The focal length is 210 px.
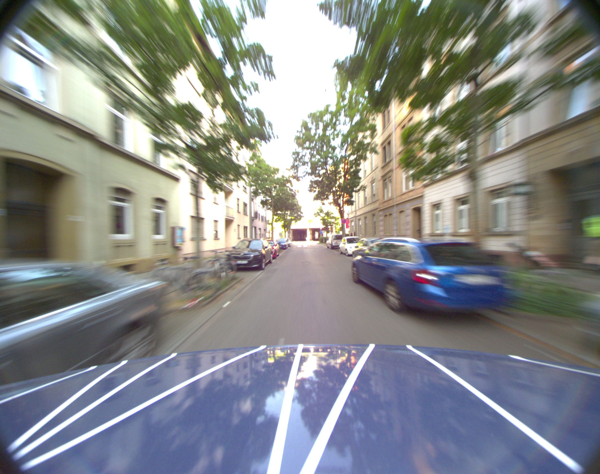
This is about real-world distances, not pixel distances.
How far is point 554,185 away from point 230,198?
67.0 feet

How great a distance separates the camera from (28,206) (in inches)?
225

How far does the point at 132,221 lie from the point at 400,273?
9.67 metres

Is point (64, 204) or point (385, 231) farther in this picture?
point (385, 231)

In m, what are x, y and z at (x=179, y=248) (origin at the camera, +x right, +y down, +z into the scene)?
(-6.29, 0.47, 10.91)

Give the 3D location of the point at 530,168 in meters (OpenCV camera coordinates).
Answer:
(8.13, -2.51, 7.48)

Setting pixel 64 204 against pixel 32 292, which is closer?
pixel 32 292

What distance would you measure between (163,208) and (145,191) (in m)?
1.43

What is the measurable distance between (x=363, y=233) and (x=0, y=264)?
28.4 m

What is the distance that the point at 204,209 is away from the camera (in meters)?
14.4

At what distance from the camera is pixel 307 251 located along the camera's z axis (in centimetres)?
2372

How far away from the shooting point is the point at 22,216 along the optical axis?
5.32 meters

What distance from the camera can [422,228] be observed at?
14.6 m

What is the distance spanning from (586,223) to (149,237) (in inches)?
648

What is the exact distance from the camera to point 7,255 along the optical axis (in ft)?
16.7

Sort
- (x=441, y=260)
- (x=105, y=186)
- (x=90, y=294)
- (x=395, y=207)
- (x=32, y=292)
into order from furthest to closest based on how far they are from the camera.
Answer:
(x=395, y=207)
(x=105, y=186)
(x=441, y=260)
(x=90, y=294)
(x=32, y=292)

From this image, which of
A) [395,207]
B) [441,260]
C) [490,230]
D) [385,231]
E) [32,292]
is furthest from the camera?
[385,231]

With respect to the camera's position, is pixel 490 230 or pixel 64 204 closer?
pixel 64 204

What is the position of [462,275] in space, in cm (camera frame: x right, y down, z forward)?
(250, 56, 326)

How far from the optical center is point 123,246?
7881mm

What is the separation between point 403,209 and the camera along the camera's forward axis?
17226 millimetres

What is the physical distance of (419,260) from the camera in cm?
368

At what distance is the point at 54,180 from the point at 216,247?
34.9ft
